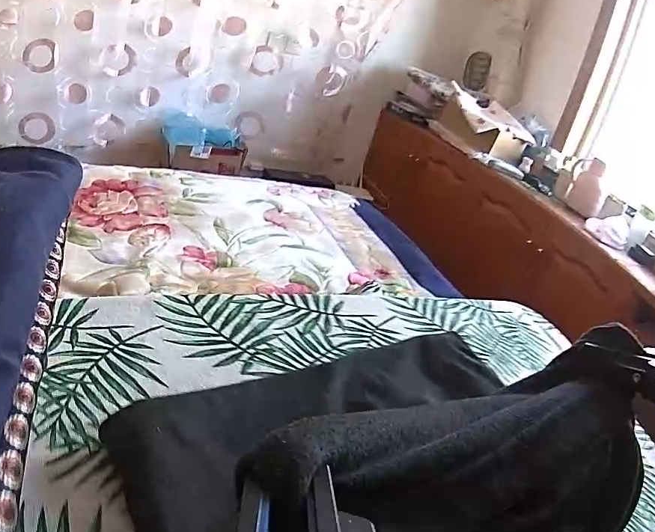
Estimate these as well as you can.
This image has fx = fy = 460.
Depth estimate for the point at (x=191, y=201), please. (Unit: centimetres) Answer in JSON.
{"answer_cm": 115.9}
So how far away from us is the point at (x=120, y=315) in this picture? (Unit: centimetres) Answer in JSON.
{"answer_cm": 29.5}
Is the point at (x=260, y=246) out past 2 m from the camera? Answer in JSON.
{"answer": false}
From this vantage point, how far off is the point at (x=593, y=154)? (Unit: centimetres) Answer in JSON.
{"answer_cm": 178.8}
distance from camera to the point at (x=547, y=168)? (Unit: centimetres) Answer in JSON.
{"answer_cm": 178.6}
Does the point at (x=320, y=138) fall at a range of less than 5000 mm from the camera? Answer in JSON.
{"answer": true}
